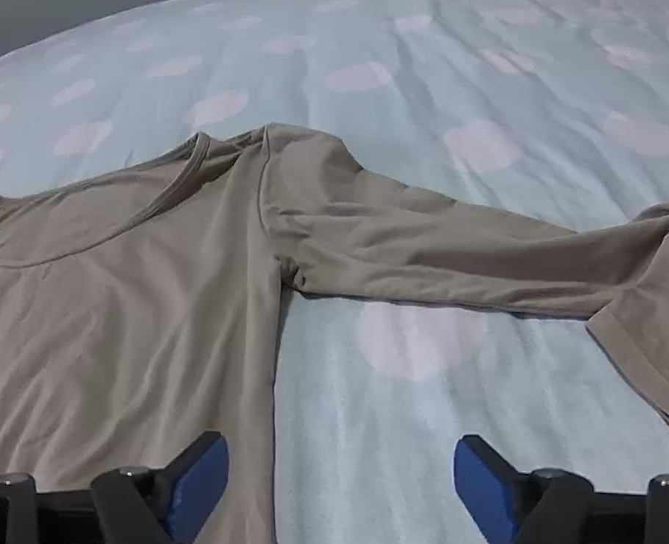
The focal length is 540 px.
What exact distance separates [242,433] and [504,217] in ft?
0.667

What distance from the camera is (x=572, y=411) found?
0.235 m

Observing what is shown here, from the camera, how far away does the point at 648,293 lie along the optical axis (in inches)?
10.45

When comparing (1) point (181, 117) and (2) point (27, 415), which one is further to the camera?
(1) point (181, 117)

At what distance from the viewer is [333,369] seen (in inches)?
10.83

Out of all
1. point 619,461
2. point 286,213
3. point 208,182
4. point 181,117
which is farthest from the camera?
point 181,117

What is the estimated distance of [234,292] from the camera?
0.324 m

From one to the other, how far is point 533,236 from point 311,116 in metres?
0.248

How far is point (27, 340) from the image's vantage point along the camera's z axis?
0.320m

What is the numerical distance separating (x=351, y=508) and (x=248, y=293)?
14.5 centimetres

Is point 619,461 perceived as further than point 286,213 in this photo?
No

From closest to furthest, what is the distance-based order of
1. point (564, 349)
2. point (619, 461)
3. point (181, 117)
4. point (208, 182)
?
point (619, 461)
point (564, 349)
point (208, 182)
point (181, 117)

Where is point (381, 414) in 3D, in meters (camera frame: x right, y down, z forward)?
(0.022, 0.066, 0.251)

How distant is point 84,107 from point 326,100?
0.325 meters

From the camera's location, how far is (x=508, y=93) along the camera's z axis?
1.557 ft

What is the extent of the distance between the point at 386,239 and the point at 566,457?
0.564 ft

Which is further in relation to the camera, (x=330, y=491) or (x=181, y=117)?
(x=181, y=117)

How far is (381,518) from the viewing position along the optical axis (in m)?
0.212

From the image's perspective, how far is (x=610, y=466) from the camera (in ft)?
0.693

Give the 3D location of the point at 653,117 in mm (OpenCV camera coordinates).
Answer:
(281, -143, 424)

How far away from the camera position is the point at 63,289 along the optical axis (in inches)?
13.85

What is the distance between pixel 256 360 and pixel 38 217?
0.913ft

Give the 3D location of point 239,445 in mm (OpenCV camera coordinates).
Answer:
(-44, 79, 245)
